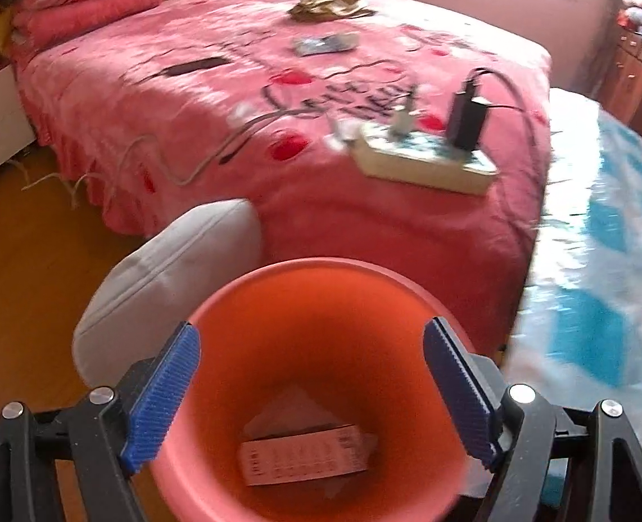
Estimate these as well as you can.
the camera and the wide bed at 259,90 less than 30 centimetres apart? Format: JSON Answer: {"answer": false}
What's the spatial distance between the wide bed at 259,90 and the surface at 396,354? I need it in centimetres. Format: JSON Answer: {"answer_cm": 45.1}
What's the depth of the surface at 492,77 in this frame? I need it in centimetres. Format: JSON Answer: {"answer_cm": 63.8}
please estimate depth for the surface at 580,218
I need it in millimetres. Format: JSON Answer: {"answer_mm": 208}
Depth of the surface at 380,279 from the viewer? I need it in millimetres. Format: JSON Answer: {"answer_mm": 256}
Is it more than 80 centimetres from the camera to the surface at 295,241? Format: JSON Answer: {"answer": false}
